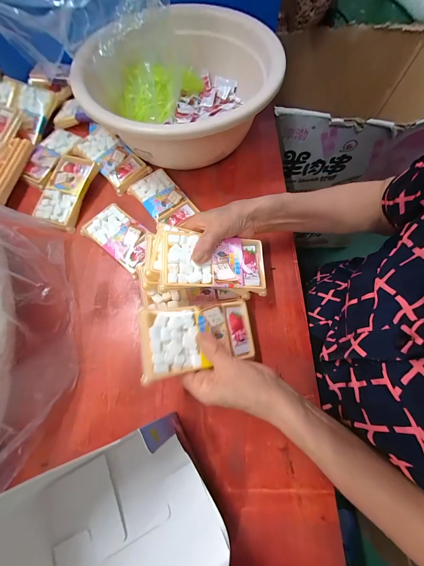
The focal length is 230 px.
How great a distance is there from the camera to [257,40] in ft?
1.348

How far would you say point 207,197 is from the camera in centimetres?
40.6

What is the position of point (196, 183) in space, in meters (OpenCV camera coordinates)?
(-0.029, -0.181, 0.413)

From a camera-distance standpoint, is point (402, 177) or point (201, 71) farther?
point (201, 71)

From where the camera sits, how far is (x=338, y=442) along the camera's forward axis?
20.5 cm

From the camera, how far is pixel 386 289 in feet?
0.702

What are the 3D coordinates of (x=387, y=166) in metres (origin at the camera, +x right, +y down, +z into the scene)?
(0.528, -0.351, 0.680)

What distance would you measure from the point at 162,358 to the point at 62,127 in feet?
1.800

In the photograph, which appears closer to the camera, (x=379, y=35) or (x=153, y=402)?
(x=153, y=402)

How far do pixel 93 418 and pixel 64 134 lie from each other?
52.7 cm

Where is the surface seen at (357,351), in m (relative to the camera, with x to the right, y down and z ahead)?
(0.139, 0.066, 0.215)

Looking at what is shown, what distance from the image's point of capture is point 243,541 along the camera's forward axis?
0.773 feet

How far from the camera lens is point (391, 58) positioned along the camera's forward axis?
699mm

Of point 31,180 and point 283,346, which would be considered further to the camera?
point 31,180

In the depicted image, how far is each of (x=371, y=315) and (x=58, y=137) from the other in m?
0.616

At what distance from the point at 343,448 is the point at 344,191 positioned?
304 millimetres

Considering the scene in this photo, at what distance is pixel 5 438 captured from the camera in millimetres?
243

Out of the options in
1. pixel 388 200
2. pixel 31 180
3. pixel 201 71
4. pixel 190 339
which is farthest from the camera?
pixel 201 71

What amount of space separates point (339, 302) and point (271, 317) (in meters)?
0.107

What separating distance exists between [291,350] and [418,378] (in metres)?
0.147

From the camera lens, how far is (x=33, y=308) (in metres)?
0.288

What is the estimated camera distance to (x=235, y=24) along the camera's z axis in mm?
411

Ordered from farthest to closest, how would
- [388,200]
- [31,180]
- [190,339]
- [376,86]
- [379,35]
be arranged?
1. [376,86]
2. [379,35]
3. [31,180]
4. [388,200]
5. [190,339]
